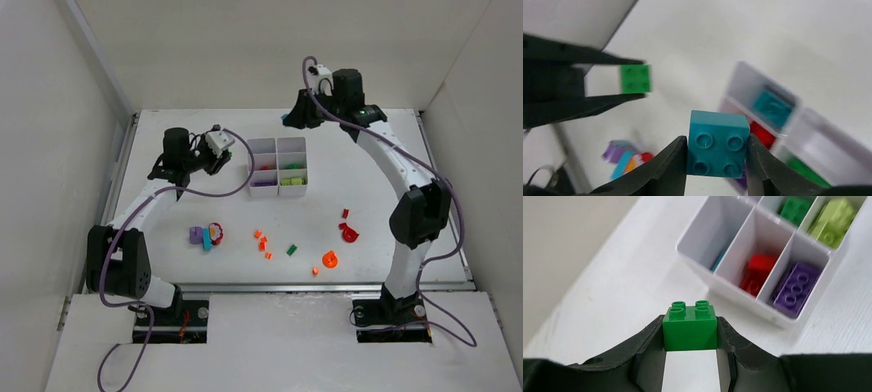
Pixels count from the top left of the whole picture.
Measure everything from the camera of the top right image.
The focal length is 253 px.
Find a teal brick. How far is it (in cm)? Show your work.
Position in the image: (718, 144)
Endpoints: (715, 176), (721, 113)
Size in pixels = sqrt((721 - 715)^2 + (176 - 113)^2) = 63 px
Actual size ≈ 3.6 cm
Distance = focal length * actual size / size in pixels = 253 * 3.6 / 63 = 14.5 cm
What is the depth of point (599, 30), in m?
0.71
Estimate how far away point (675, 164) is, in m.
0.11
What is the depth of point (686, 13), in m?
0.55
